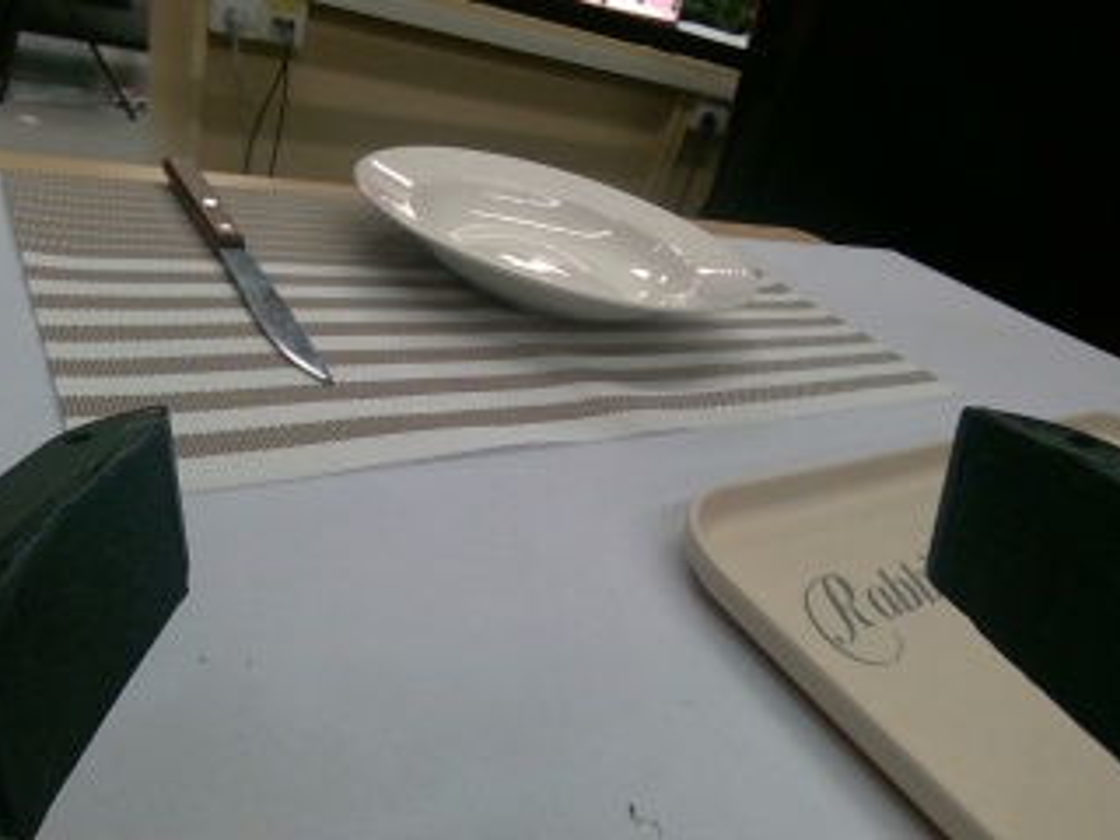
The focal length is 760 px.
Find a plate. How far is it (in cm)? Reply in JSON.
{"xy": [561, 243], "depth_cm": 44.3}
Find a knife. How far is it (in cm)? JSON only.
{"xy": [278, 323], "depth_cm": 28.8}
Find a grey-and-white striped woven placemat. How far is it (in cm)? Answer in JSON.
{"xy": [467, 376], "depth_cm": 29.5}
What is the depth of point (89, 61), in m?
3.424
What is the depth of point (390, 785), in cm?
14.6
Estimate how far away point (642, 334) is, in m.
0.381
